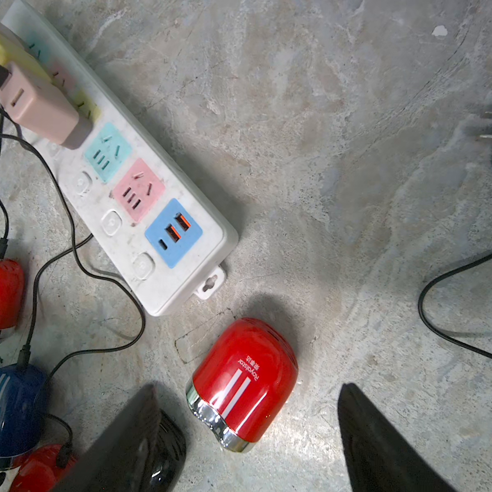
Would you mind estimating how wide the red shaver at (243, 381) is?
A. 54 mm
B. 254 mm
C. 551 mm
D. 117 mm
A
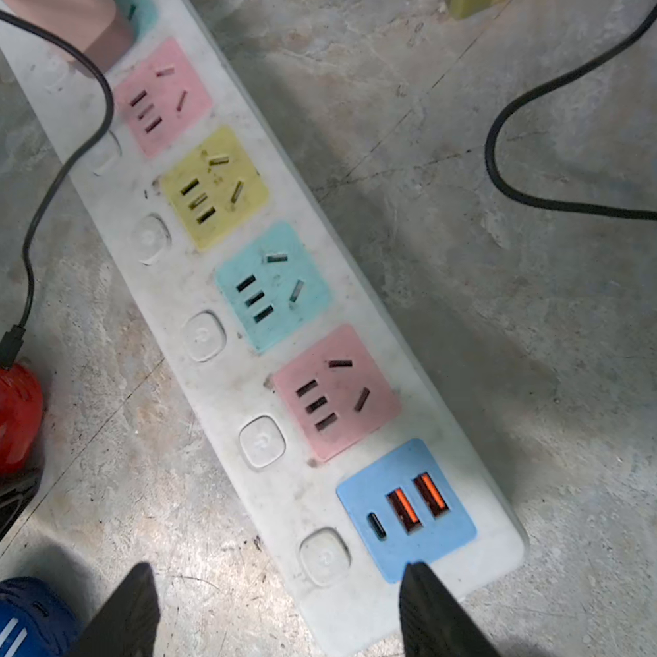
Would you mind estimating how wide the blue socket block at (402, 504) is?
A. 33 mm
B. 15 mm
A
